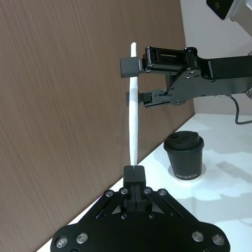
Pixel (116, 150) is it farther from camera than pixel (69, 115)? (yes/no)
Yes
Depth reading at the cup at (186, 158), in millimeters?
447 mm
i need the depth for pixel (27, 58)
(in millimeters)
366 mm
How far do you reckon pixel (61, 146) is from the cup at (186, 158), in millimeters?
267 mm
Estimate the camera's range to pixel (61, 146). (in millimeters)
430 mm
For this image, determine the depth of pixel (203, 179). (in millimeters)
487 mm
